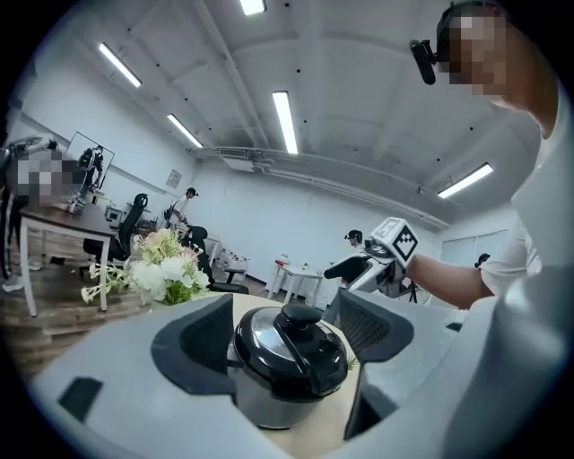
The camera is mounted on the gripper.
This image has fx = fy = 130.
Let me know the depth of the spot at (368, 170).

Measured from the camera, the spot at (368, 170) is 3.31 meters away.

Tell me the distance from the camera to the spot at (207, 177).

In camera coordinates, the spot at (207, 177) has a depth of 4.25 meters.

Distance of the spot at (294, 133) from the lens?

Measured from the camera, the spot at (294, 133) is 1.94 meters away.

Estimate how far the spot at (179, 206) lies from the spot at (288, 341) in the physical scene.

The real-world distance between the spot at (288, 341) and the spot at (179, 206) is approximately 3.39 meters.

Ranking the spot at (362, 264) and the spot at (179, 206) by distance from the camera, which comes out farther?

Measured from the camera, the farther of the spot at (362, 264) and the spot at (179, 206) is the spot at (179, 206).

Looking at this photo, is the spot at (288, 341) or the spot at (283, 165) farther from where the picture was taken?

For the spot at (288, 341) versus the spot at (283, 165), the deeper object is the spot at (283, 165).

